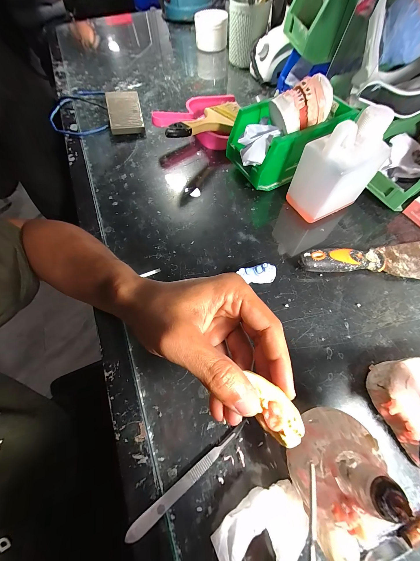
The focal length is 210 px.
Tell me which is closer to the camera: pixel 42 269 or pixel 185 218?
pixel 42 269

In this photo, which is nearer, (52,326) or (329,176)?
(329,176)

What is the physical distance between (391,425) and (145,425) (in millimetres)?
253

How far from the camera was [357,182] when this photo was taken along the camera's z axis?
28.3 cm

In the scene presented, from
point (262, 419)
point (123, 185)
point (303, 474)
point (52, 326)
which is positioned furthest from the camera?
point (52, 326)

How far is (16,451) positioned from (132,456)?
0.408ft

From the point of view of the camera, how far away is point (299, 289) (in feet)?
0.937

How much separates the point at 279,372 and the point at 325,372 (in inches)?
5.52

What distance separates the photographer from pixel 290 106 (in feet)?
0.919

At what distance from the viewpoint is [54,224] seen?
0.262 m

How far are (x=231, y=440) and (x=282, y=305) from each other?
163 mm

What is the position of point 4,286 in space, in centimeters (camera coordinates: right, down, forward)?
(-23.2, 0.6, 23.5)

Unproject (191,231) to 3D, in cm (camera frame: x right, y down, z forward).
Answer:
(-3.0, -7.9, 33.3)

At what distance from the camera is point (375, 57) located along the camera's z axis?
0.289 metres

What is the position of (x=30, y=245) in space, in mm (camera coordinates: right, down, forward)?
(-207, -40, 240)

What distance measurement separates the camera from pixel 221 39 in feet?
1.882

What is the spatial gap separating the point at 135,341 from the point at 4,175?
157.7cm

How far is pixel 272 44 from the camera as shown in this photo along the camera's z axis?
1.523 ft

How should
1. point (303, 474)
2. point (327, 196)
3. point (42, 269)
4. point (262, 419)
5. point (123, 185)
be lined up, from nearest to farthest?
point (262, 419), point (303, 474), point (42, 269), point (327, 196), point (123, 185)

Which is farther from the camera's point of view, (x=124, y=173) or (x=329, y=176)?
(x=124, y=173)

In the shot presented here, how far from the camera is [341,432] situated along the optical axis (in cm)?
16.6

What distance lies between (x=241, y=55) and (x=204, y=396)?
0.765 metres

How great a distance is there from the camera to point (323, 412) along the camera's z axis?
18.5 centimetres
